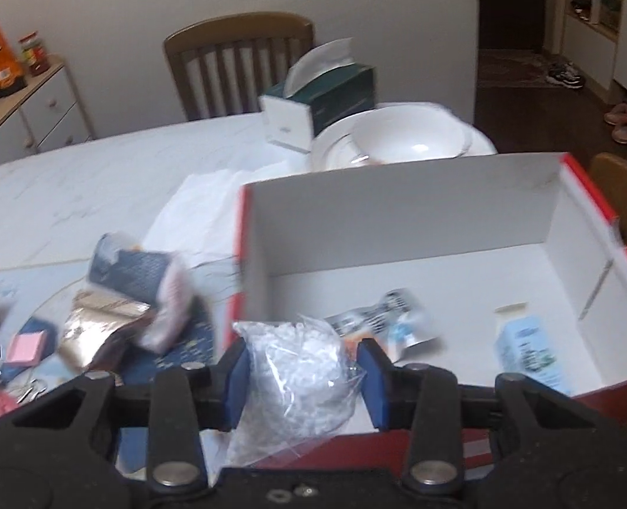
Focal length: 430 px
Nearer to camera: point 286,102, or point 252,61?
point 286,102
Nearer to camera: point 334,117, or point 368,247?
point 368,247
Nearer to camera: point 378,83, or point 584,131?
point 378,83
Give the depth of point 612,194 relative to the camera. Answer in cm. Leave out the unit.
46.8
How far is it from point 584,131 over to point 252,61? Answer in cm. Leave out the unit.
172.7
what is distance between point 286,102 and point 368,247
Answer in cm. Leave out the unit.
23.9
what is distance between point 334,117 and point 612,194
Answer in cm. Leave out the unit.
38.2
